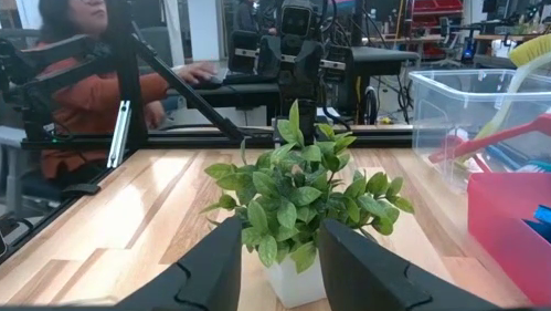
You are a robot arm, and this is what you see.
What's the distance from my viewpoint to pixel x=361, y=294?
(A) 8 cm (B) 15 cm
A
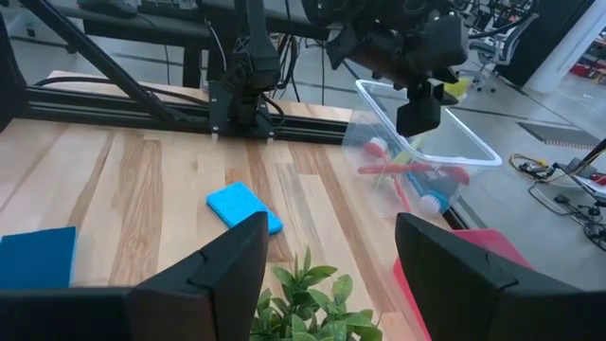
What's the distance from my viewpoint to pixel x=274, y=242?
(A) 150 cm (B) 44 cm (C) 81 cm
B
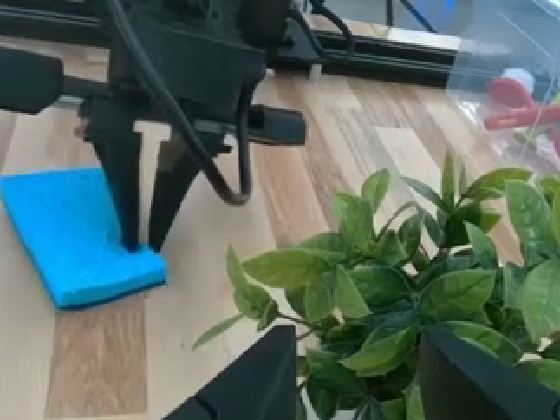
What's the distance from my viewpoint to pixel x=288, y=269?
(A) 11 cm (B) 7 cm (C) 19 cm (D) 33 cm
C
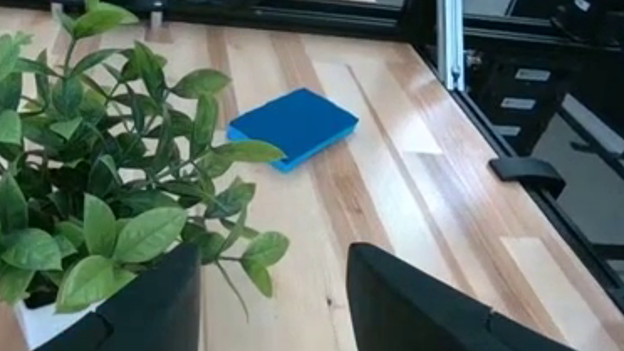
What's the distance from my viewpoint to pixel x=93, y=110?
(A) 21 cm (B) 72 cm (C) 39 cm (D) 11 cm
A
